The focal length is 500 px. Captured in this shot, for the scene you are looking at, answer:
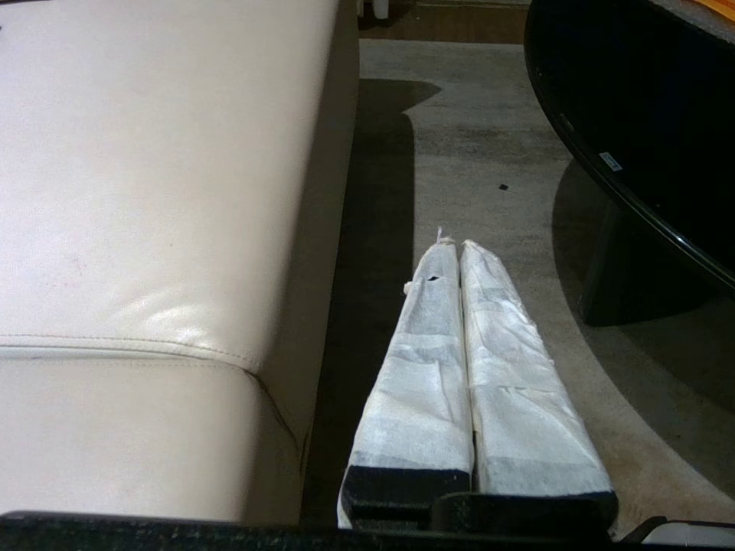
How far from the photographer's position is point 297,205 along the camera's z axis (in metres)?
0.450

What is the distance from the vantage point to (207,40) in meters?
0.572

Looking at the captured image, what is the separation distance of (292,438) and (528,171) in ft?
2.780

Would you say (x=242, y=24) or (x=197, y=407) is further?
(x=242, y=24)

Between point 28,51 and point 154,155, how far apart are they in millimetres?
242

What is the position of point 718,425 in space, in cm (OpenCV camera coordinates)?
(54.3, 23.3, 71.4)

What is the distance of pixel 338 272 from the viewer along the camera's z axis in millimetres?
925

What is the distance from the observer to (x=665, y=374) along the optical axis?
2.528ft

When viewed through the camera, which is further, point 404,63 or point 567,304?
point 404,63

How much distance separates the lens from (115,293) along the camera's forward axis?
380mm

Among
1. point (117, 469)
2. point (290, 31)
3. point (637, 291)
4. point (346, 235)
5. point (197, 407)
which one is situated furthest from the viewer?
point (346, 235)

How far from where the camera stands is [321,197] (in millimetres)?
557

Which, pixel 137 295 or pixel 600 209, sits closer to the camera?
pixel 137 295

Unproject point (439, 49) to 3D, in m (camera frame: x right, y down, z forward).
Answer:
(0.206, -0.645, 1.408)

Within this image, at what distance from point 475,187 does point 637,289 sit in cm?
42.8

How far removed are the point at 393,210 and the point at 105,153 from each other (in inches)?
24.73

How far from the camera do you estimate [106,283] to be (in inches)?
15.19

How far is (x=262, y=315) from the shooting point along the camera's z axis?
378 mm

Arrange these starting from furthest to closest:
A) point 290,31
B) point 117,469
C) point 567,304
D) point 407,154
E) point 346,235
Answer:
point 407,154, point 346,235, point 567,304, point 290,31, point 117,469

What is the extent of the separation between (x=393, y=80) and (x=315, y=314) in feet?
3.147

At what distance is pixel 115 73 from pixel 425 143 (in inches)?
28.87

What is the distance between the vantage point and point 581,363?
792 mm

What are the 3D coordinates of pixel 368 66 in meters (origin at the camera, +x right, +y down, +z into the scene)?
(0.006, -0.572, 1.365)
